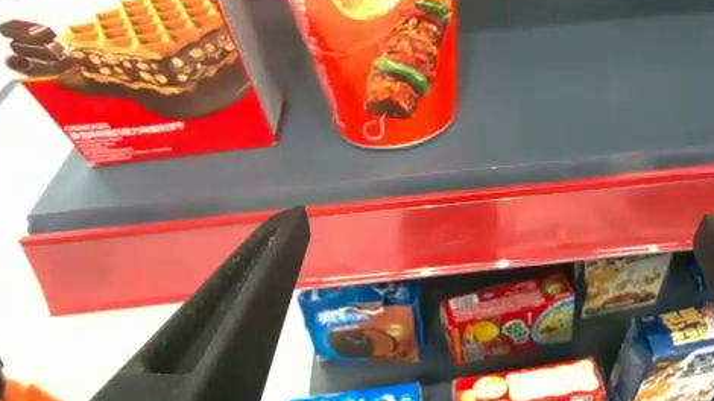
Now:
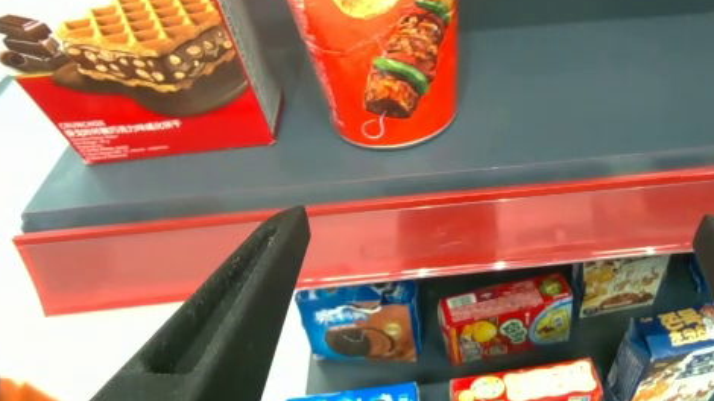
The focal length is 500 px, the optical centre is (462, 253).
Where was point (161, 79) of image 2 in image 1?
[165, 82]
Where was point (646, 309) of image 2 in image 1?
[648, 308]
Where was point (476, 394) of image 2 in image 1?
[478, 393]
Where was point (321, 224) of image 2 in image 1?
[322, 223]
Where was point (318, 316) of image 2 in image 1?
[320, 317]
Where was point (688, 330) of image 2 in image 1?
[690, 329]
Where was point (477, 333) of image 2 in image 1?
[480, 333]
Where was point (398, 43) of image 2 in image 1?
[398, 44]
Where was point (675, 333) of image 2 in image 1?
[676, 332]
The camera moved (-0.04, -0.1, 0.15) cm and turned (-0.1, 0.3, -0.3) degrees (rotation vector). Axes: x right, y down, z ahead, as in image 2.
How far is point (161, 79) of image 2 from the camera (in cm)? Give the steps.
In image 1: (165, 82)
Lens distortion: small
With the camera's turn undone = (165, 82) rotated by (0.1, -0.3, 0.3) degrees = (162, 79)
Disparity in x = 162 − 161 = 1 px, too small to triangulate
Depth by eye ≈ 25.0 cm
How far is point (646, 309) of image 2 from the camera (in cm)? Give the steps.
In image 1: (648, 308)
Lens distortion: small
With the camera's turn undone = (648, 308) rotated by (0.1, -0.3, 0.3) degrees = (645, 308)
Disparity in x = 645 − 646 = -1 px, too small to triangulate
Depth by eye ≈ 66.4 cm
